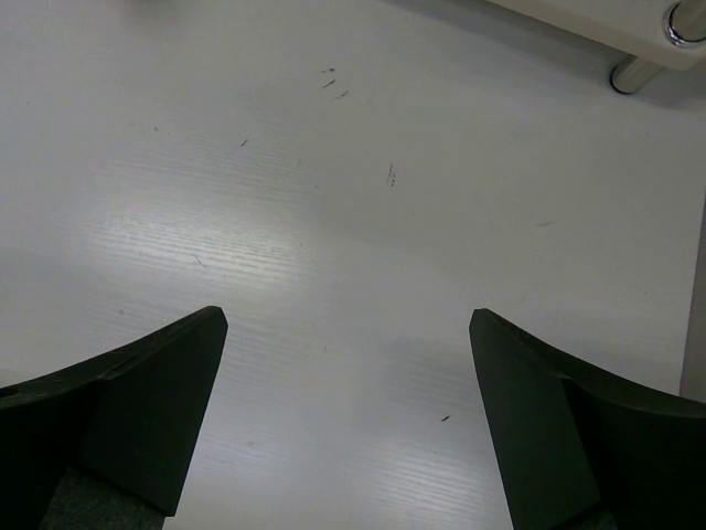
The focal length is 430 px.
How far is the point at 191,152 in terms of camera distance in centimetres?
33.8

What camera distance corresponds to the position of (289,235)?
330 mm

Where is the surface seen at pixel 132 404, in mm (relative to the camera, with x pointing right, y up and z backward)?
(-49, -30, -91)

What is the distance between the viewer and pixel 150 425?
0.099 meters

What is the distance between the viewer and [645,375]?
0.312 meters

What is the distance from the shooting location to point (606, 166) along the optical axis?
32.3 cm

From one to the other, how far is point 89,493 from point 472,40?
1.181ft

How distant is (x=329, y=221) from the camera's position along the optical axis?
12.96 inches

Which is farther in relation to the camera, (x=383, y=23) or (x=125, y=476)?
(x=383, y=23)

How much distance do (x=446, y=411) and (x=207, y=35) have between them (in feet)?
1.133

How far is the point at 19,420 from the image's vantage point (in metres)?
0.061

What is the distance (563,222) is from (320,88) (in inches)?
8.32

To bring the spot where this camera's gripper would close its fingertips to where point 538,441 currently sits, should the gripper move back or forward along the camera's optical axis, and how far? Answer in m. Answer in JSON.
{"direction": "back", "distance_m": 0.055}

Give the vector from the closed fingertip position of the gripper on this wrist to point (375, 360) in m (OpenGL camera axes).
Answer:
(0.015, -0.054, -0.171)

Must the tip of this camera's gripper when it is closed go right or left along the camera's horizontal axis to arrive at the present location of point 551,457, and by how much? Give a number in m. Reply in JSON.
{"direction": "right", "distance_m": 0.045}

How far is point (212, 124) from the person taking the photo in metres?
0.339

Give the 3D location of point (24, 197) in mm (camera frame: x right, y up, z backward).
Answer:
(-269, 52, -341)

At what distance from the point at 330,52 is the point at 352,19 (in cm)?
3.2

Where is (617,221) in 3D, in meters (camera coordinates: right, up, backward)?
(0.189, 0.030, -0.320)

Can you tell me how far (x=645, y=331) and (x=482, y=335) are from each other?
0.246m

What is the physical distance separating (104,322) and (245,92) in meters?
0.210

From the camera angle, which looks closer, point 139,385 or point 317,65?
point 139,385

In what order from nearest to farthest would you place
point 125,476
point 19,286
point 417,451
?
point 125,476 < point 417,451 < point 19,286

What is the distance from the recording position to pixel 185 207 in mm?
335

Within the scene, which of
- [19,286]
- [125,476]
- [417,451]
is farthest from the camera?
[19,286]

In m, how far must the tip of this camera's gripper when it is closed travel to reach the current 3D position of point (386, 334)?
0.177

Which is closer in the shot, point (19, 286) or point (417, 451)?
point (417, 451)
